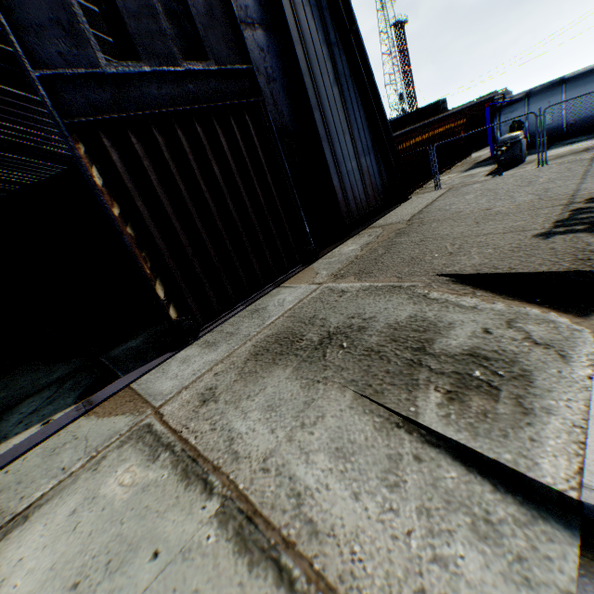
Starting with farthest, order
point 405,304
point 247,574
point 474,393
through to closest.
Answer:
1. point 405,304
2. point 474,393
3. point 247,574

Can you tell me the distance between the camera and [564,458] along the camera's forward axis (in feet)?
8.10

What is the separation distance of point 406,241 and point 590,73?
53.6 feet

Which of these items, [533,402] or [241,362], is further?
[241,362]

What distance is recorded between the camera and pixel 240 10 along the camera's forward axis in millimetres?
7211

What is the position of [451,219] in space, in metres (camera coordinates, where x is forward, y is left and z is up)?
(7.96, -4.14, 2.08)

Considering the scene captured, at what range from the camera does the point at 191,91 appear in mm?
6285

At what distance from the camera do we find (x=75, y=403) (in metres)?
5.55

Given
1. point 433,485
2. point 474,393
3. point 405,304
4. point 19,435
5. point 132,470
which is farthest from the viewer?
point 19,435

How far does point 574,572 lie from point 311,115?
9.95 meters

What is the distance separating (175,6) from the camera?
6164 millimetres

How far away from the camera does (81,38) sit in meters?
4.98

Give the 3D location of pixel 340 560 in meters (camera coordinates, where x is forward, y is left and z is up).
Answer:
(2.22, -0.32, -1.97)

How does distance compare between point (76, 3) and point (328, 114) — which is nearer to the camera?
point (76, 3)

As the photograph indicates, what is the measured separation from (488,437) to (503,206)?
6847mm

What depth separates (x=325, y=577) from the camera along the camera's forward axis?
2146 mm

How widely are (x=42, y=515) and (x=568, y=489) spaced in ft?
16.5

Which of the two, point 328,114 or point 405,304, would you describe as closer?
point 405,304

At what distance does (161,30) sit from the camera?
5848 millimetres

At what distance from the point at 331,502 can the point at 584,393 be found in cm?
268

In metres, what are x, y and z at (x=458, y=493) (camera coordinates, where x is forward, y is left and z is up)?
(2.50, -1.35, -1.65)

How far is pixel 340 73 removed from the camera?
9844mm

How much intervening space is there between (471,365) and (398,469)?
1553 mm
